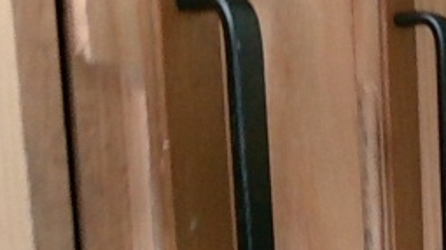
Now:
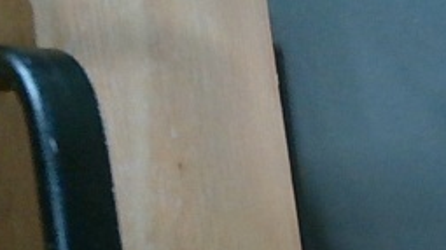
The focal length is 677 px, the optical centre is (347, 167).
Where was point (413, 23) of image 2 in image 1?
out of view
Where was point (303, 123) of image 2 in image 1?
out of view
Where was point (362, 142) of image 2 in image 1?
out of view
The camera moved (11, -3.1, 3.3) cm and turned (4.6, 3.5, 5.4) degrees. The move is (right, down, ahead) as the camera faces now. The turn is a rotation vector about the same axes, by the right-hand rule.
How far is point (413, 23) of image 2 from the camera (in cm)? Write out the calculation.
Same point in image 1: out of view, so can't triangulate
Estimated depth: about 38.0 cm
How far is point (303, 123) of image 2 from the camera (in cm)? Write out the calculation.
Same point in image 1: out of view, so can't triangulate
Estimated depth: about 43.1 cm
